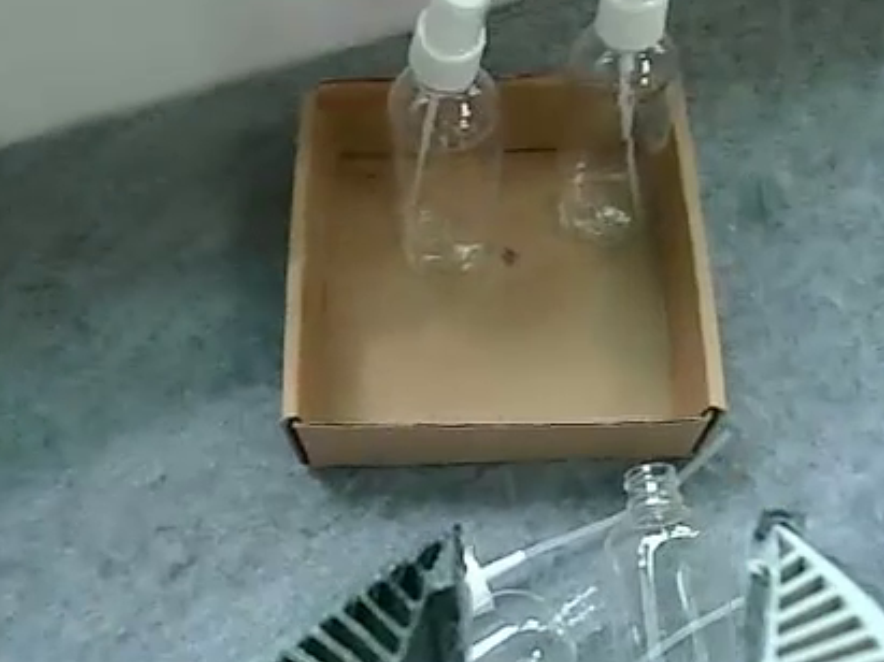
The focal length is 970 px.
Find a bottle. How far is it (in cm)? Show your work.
Pixel: (444, 97)
Edges: (390, 118), (497, 111)
Apparent span = sqrt((497 - 390)**2 + (118 - 111)**2) = 107 px
Real span ~ 3.9 cm
Depth = focal length * real span / apparent span = 970 * 3.9 / 107 = 35.4 cm
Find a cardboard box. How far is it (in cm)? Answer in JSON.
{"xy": [573, 353], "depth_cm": 39.2}
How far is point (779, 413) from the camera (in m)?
0.382
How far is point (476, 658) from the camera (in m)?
0.343
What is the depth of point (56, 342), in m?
0.395
